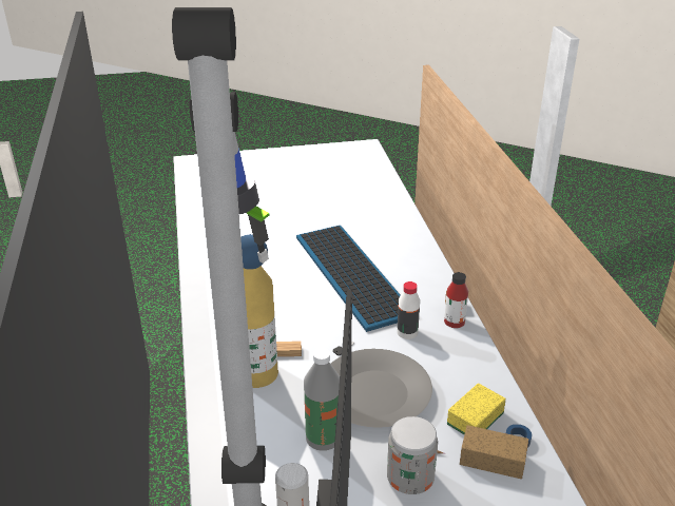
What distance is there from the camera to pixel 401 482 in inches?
52.79

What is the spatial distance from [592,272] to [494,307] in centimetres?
58.5

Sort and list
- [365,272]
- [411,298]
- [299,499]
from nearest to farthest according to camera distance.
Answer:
[299,499], [411,298], [365,272]

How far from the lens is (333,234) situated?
2.053 m

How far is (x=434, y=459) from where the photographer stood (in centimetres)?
132.6

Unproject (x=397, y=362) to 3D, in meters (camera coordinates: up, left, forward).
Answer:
(-0.232, -0.127, 1.629)

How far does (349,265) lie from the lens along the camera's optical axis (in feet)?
6.335

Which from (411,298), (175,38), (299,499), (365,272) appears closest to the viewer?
(175,38)

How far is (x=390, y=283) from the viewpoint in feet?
6.216

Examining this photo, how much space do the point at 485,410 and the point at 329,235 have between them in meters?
0.741

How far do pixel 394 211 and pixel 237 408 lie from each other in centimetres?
116.3

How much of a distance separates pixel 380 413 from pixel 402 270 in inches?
20.08

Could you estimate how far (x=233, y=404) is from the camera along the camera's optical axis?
1.117 meters

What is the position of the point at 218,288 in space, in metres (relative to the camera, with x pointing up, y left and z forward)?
(-0.047, 0.157, 1.019)

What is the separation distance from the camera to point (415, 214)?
2.172m

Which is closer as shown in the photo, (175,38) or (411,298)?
(175,38)

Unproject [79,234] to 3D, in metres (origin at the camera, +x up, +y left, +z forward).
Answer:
(0.041, 0.569, 1.709)

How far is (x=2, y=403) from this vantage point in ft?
3.223

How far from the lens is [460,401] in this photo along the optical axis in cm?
149.4

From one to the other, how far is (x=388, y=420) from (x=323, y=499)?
49.7 centimetres

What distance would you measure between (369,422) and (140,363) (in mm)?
1398
